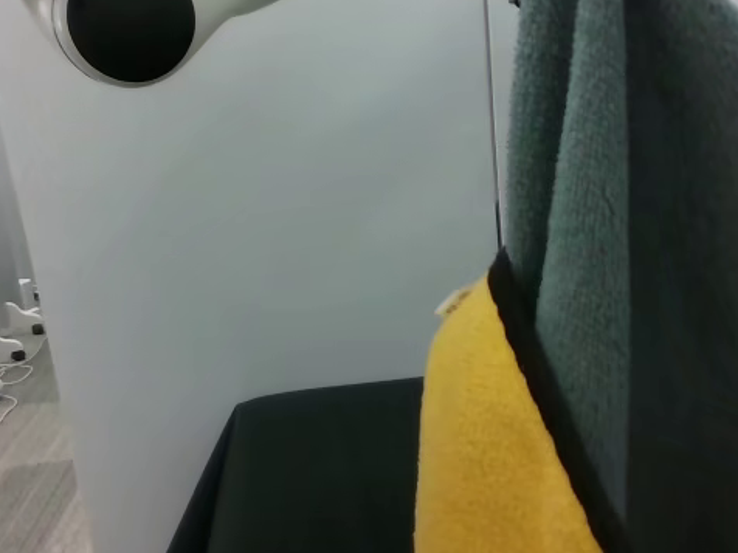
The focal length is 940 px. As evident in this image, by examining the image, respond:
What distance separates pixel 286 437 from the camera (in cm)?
78.1

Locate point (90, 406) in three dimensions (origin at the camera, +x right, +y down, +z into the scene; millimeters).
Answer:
(-261, 122, 888)

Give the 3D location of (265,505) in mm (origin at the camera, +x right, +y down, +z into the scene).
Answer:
(-74, 164, 676)

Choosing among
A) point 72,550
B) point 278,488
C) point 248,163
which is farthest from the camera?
point 72,550

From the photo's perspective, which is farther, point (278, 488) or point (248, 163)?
point (248, 163)

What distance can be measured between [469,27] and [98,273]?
0.393 metres

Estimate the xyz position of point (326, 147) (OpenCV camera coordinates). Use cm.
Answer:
(-3.7, -11.3, 82.0)

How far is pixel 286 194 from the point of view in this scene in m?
0.833

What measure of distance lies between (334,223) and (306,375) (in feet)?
0.494

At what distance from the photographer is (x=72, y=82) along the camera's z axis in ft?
2.617

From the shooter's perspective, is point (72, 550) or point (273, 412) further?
point (72, 550)

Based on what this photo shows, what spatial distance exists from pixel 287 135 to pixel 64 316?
26.6 cm

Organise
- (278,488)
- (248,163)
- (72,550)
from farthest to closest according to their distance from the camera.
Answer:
(72,550), (248,163), (278,488)

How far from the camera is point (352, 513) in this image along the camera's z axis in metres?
0.660

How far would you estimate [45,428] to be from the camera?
10.775ft

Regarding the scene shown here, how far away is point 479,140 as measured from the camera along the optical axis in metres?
0.821

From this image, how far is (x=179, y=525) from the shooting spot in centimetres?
92.2

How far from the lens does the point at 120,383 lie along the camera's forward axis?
2.892 feet

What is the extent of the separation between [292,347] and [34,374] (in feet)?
10.466

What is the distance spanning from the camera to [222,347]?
34.43 inches

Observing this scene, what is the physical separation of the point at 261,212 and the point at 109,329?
0.588 feet

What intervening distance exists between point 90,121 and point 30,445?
102.63 inches

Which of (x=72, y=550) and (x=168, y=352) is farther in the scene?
(x=72, y=550)
